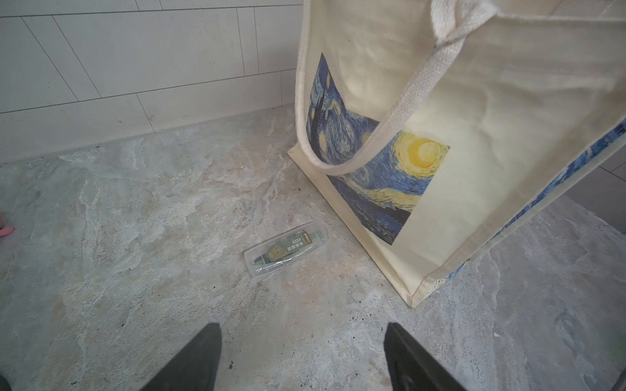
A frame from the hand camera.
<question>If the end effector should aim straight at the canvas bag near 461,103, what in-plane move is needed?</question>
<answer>Right by 115 mm; up by 78 mm</answer>
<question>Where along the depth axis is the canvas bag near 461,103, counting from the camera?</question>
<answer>About 160 mm</answer>
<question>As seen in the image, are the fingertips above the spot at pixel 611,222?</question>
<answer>No</answer>
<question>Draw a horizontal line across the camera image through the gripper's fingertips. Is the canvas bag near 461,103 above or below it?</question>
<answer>Above</answer>
